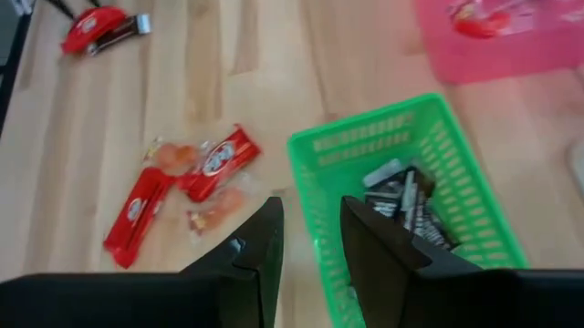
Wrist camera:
Sideways move to line up with the red candy at (235,151), please. (in mm) Just the number. Use signs: + is left.
60
How much further along its pointing direction must the tool tip go to reach the level of the green basket at (411,130)? (in mm) Just the number.
129
How far apart sideways are the gripper tips and the green basket at (411,130), and in what direction? (in mm) Just the number. Positive means left.
-83
